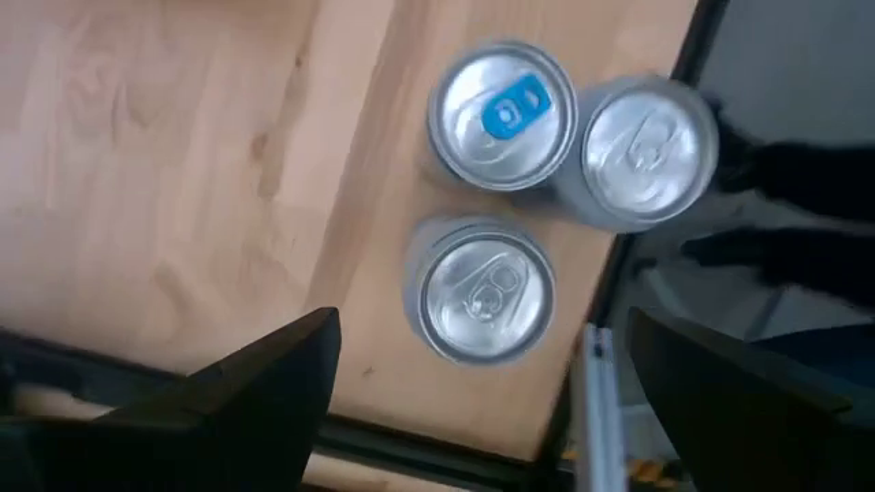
To be placed on the blue-tabbed can at <502, 112>, does the silver can at <487, 290> have to go down or up in the frame? Up.
gripper too close to the blue-tabbed can at <502, 112>. which way should it move sideways, left or right? Left.
moving the gripper 3 inches forward: do the fingertips end up short of the blue-tabbed can at <502, 112>? Write 1 for yes and 0 for no. 0
